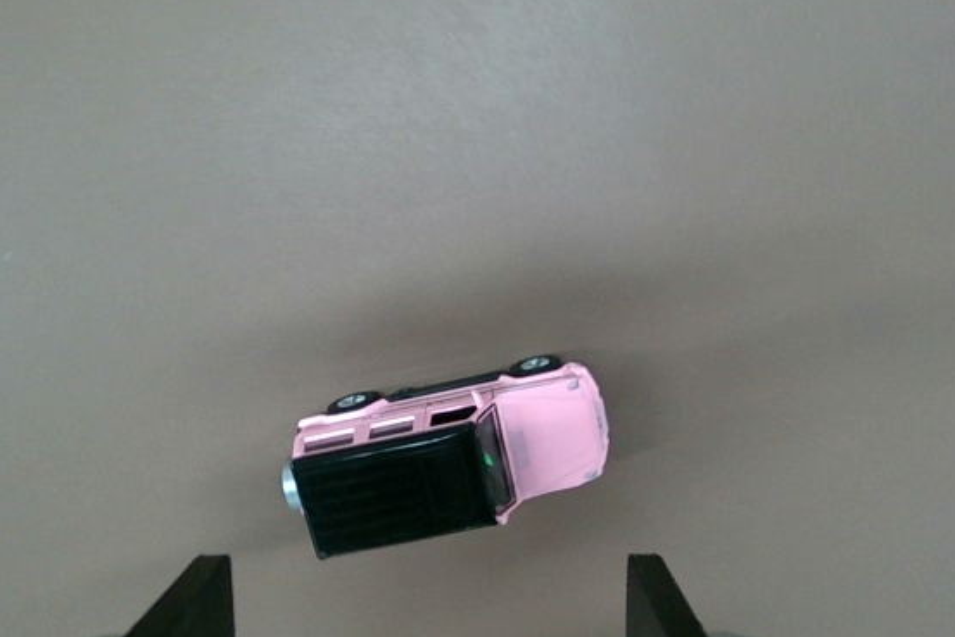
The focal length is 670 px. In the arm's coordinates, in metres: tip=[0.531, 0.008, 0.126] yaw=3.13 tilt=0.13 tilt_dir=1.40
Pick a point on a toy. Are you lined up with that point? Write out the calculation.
Toy: at (451, 465)
Going straight down, the gripper lands at: (448, 447)
Offset right in the picture ≈ 0.001 m
Offset up in the picture ≈ -0.007 m
Picture right, in the arm's axes = (cos(yaw), sin(yaw)) = (cos(3.13), sin(3.13)) = (-1.000, 0.012)
Picture up, in the arm's axes = (-sin(yaw), cos(yaw)) = (-0.012, -1.000)
Move = offset right * picture right + offset up * picture up = 0.001 * (-1.000, 0.012) + (-0.007) * (-0.012, -1.000) = (-0.001, 0.007) m
Target = tip + move = (0.531, 0.008) + (-0.001, 0.007) = (0.530, 0.015) m
Length of the move = sqrt((-0.001)^2 + 0.007^2) = 0.007 m
Lined up (within 0.02 m)? 0.007 < 0.02, so yes
